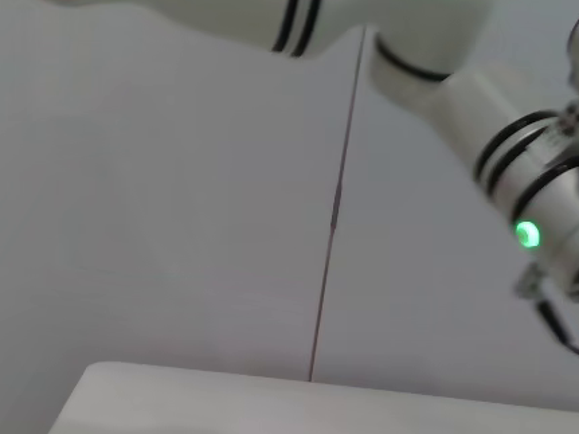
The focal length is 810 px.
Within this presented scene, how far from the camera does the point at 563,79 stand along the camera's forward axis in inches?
30.96

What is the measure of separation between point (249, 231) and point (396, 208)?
0.145 meters

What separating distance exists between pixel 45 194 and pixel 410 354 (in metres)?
0.385

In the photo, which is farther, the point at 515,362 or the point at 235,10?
the point at 515,362

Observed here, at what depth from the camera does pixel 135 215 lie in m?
0.771

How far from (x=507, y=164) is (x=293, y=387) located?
38.1cm

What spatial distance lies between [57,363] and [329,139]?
13.27 inches

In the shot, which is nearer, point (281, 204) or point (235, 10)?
point (235, 10)

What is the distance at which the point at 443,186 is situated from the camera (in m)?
0.790

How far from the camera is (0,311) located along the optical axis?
775 millimetres

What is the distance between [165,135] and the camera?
0.763 meters

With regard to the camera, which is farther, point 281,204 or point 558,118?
point 281,204

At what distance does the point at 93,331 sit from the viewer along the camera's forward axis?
0.782 m

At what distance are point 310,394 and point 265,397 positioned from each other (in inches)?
1.99

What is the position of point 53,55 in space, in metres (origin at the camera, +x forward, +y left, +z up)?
(0.751, 0.213, 0.145)

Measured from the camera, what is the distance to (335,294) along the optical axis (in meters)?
0.793

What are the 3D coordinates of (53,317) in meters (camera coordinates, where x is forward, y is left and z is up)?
(0.778, 0.224, -0.096)

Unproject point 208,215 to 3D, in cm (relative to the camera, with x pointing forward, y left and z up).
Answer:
(77.5, 7.7, 0.1)

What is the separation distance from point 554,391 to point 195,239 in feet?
1.316

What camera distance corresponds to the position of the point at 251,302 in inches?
31.05

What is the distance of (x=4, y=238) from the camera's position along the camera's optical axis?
0.767m
